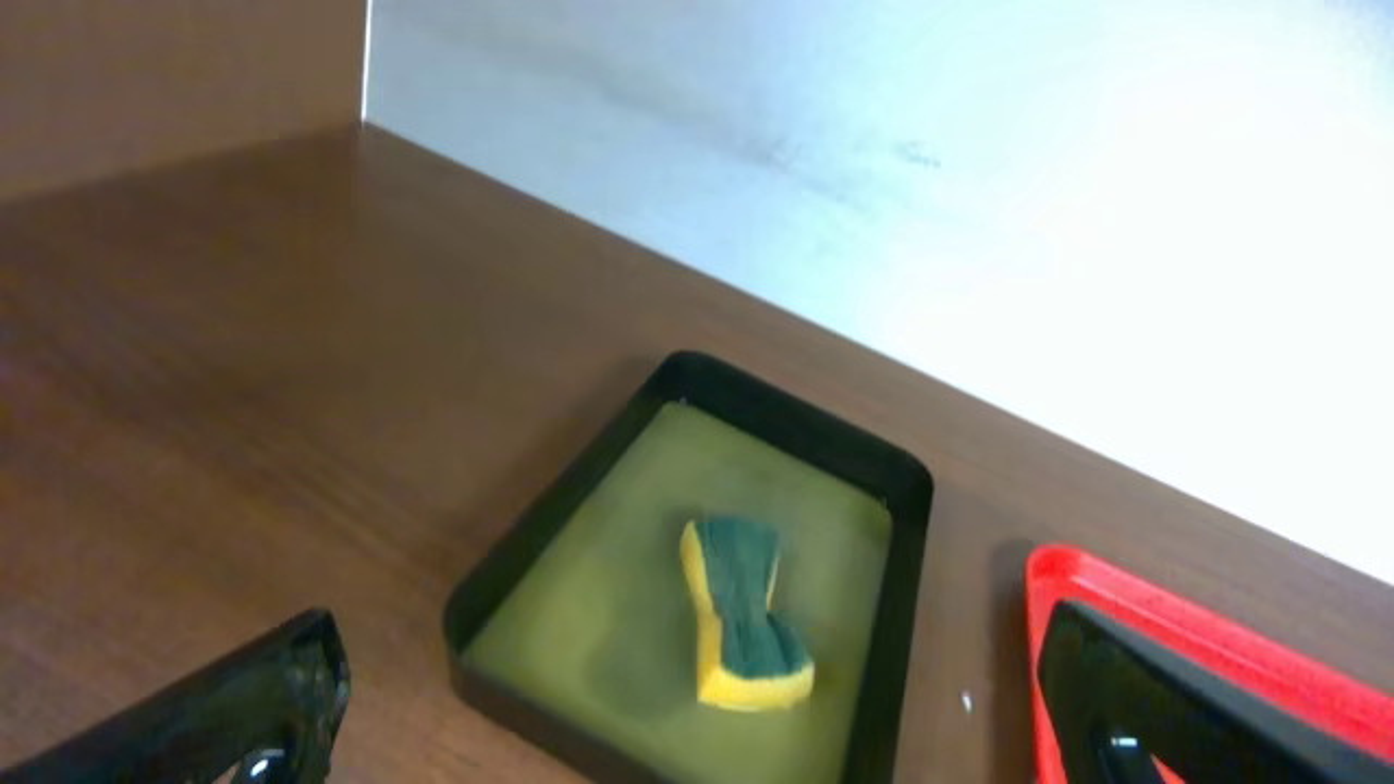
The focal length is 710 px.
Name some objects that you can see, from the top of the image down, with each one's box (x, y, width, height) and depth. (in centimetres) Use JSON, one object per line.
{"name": "black tray", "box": [444, 353, 488, 429], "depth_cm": 46.2}
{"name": "green and yellow sponge", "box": [680, 516, 135, 194], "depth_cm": 31.3}
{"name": "red plastic tray", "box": [1026, 544, 368, 240], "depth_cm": 44.8}

